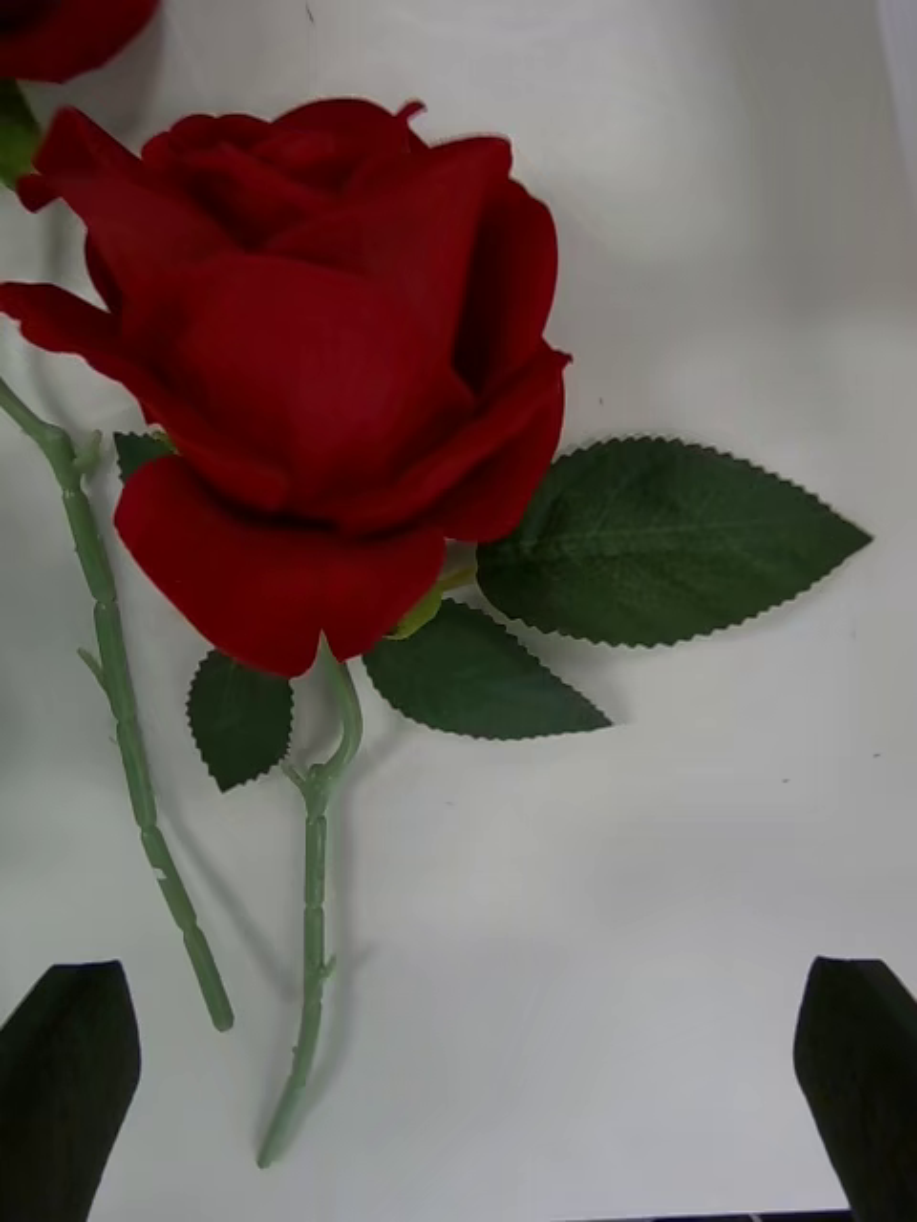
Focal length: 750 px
Q: Which piece, left or right, would the broad serrated leaf at x=237, y=722 land in if the picture were sliced top to bottom at a point between the broad serrated leaf at x=237, y=722 and the red rose at x=29, y=41?
A: Right.
Q: In top-left-origin pixel coordinates, is the y of the broad serrated leaf at x=237, y=722 minus the y of the red rose at x=29, y=41 negative or positive?
A: Positive.
Q: Scanning the photo from left to right, which object comes up first: the green leaf at x=631, y=541 or the broad serrated leaf at x=237, y=722?
A: The broad serrated leaf.
Q: Seen by the camera, which item is not farther left, the red rose at x=29, y=41 or the green leaf at x=631, y=541?
A: The green leaf.
